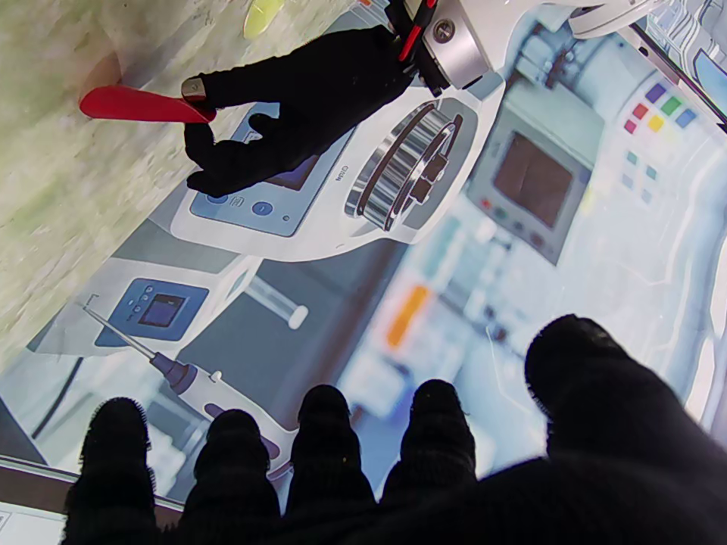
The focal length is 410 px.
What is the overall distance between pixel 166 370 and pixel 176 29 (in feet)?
1.362

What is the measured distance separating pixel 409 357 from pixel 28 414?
52.3cm

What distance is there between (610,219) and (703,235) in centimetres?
29.1

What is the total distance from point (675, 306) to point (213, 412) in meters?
0.963

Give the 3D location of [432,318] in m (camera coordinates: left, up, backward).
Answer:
(-0.111, -0.075, -0.698)

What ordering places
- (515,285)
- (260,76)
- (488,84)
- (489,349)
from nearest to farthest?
(260,76) < (489,349) < (515,285) < (488,84)

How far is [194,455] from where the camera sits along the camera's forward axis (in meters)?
0.517

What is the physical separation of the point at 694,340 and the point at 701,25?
1252 mm

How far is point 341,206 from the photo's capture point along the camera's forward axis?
0.688 meters

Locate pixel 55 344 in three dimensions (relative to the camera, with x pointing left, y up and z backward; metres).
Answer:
(0.396, -0.092, -0.488)

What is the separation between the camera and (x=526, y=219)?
0.853 m

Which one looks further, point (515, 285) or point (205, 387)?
point (515, 285)

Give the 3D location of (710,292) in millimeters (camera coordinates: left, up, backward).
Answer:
(-776, -45, -1018)

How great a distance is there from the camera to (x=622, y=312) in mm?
884

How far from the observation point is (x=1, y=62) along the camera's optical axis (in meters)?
0.162

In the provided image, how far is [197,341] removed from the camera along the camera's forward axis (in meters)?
0.550

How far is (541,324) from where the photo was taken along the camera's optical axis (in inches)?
31.08

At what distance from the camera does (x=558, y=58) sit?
1055mm

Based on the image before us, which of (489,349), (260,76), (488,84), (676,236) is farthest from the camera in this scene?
(676,236)

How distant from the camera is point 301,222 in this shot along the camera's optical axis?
2.142 feet

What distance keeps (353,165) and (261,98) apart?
0.474 metres

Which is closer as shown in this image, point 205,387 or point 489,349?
point 205,387
